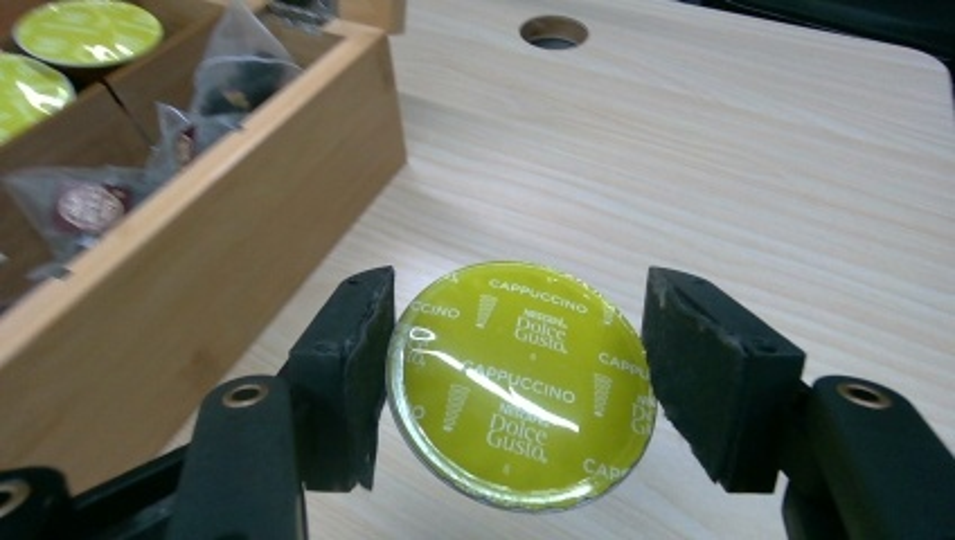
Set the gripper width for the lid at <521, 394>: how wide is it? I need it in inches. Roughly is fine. A grasp on the lid at <521, 394> requires a jaw opening of about 2 inches.
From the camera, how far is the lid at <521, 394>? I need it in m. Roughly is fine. The range from the camera to the lid at <521, 394> is 0.09 metres.
